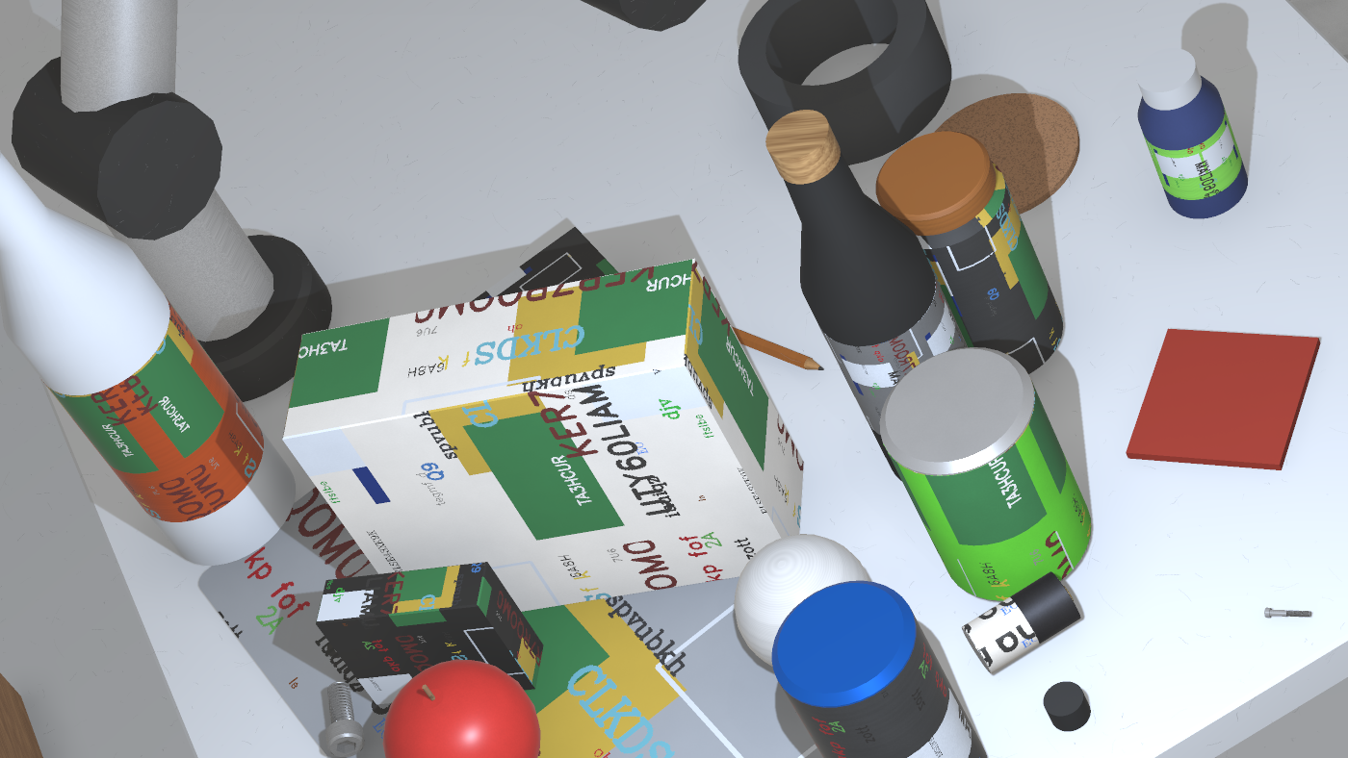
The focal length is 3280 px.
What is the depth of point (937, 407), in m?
1.511
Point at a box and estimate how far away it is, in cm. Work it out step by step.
Position in the image: (426, 625)
Edge pixels: (330, 643), (529, 623)
Size in the image = sqrt((529 - 330)^2 + (643 - 623)^2) = 200 px
True size: about 9.8 cm
Depth = focal length * true size / size in the image = 3280 * 9.8 / 200 = 160.7 cm
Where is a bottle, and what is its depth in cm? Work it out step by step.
Position in the image: (859, 268)
Edge pixels: (812, 313), (925, 256)
Size in the image = sqrt((925 - 812)^2 + (313 - 256)^2) = 127 px
True size: about 5.9 cm
Depth = focal length * true size / size in the image = 3280 * 5.9 / 127 = 152.4 cm
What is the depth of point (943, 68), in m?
1.794
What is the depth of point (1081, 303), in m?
1.669
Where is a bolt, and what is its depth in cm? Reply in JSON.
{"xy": [1285, 613], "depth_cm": 150.2}
